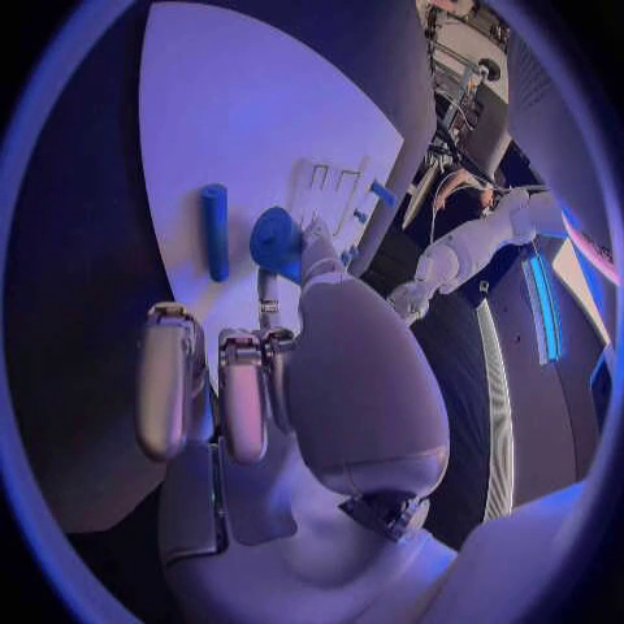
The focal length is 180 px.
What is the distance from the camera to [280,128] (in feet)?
0.290

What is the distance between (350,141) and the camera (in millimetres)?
147

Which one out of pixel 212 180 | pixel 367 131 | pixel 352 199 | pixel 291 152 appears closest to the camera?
pixel 212 180

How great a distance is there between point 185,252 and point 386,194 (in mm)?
276

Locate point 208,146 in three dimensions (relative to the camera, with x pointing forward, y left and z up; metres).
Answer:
(0.065, 0.050, 0.066)

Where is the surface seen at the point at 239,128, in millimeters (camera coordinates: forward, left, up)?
(71, 37, 79)

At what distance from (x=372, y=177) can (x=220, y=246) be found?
0.252 m

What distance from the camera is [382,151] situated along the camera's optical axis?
0.693 ft

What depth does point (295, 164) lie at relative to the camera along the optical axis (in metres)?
0.118

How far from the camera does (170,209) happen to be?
68 millimetres

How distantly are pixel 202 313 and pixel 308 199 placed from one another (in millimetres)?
125

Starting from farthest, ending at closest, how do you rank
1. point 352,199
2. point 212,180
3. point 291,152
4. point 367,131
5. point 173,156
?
point 352,199 → point 367,131 → point 291,152 → point 212,180 → point 173,156

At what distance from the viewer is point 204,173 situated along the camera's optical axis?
0.237 feet

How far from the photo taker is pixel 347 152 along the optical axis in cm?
15.5

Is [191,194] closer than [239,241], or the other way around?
[191,194]

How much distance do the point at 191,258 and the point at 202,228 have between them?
1.7cm

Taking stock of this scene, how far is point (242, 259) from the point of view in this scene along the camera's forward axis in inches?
5.28

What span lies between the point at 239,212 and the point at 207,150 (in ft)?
0.139

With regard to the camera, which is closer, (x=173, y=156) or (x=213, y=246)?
(x=173, y=156)

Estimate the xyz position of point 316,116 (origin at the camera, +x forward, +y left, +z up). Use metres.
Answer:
(0.101, -0.007, 0.117)

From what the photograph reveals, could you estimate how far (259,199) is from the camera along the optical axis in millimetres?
113

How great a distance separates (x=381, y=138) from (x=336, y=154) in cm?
11.2
